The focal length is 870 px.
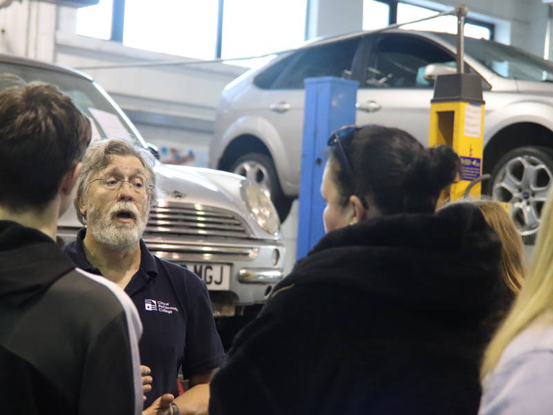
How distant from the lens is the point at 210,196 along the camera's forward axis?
4.60 metres

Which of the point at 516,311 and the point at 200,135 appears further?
the point at 200,135

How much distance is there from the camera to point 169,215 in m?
4.38

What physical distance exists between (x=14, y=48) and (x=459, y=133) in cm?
536

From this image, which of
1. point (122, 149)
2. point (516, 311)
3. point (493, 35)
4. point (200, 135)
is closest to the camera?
point (516, 311)

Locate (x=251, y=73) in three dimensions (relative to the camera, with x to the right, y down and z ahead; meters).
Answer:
(-0.22, -1.19, 7.72)

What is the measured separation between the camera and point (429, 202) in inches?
71.1

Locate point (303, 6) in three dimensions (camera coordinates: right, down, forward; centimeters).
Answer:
(35, -264, 1145)

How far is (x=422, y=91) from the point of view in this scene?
6500 millimetres

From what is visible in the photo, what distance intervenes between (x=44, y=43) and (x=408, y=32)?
4.24m

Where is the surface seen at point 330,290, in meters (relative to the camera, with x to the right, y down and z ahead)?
(0.10, 0.15, 1.55)

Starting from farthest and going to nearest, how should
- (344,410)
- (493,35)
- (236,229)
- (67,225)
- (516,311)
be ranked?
1. (493,35)
2. (236,229)
3. (67,225)
4. (344,410)
5. (516,311)

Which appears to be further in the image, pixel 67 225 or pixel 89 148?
pixel 67 225

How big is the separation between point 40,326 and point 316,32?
10.3 metres

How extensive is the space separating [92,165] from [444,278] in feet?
4.81

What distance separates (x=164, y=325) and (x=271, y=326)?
92cm

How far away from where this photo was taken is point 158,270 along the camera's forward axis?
2.56 meters

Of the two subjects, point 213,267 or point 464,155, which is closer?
point 213,267

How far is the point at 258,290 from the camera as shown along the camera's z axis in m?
4.60

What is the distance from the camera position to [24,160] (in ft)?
4.57

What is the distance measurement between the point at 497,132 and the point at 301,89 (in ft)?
5.91

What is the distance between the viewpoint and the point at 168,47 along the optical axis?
34.4ft

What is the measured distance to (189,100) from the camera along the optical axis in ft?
33.4
